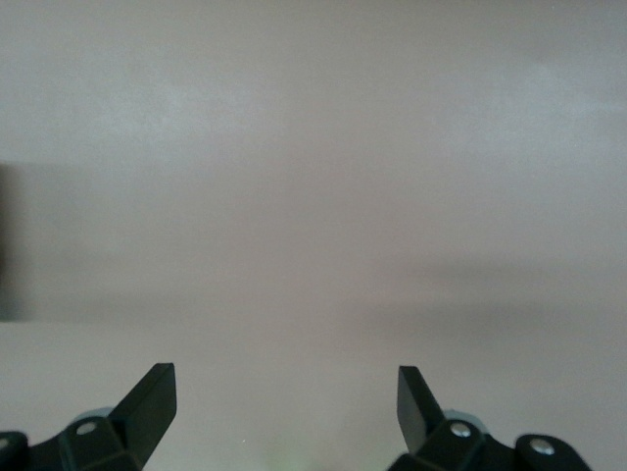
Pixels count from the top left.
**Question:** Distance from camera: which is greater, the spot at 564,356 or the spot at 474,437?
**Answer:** spot at 564,356

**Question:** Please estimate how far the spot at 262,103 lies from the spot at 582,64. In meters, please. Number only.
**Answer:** 0.458

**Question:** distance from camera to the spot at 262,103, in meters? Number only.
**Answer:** 0.549

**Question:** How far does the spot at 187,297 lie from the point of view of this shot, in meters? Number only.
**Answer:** 0.599

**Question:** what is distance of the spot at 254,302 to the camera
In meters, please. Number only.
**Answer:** 0.598

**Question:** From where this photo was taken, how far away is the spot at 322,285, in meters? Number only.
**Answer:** 0.591

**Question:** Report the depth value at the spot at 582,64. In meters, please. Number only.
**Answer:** 0.530

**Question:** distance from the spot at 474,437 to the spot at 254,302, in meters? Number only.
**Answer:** 0.518

